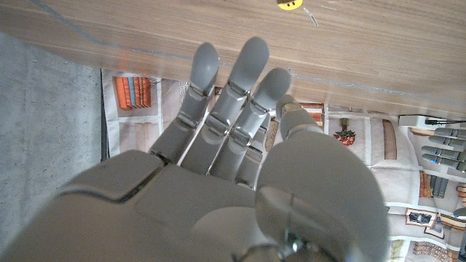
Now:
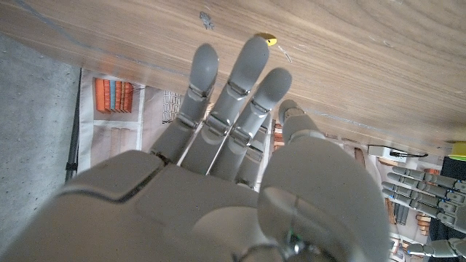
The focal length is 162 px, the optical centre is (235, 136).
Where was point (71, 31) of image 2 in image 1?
[90, 30]
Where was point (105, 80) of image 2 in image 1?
[124, 78]
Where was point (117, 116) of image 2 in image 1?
[139, 112]
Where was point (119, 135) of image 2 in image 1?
[142, 129]
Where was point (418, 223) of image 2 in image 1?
[459, 195]
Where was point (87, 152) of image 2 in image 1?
[117, 148]
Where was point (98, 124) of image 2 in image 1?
[123, 120]
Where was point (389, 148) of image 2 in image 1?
[424, 116]
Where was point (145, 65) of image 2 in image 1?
[160, 56]
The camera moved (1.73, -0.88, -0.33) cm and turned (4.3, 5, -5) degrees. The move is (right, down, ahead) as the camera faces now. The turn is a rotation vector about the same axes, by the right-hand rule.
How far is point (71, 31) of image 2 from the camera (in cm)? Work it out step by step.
Match in image 1: (90, 30)
Lens distortion: small, but non-square pixels can throw off triangulation
Estimated depth ≈ 28.2 cm
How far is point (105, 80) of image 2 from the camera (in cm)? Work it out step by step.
Match in image 1: (124, 78)
Lens distortion: small, but non-square pixels can throw off triangulation
Estimated depth ≈ 57.6 cm
